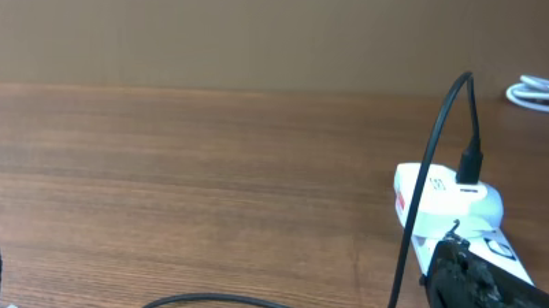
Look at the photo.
the white plug horizontal side vs hand: Right.
remaining TCP advance to the white plug: 190 mm.
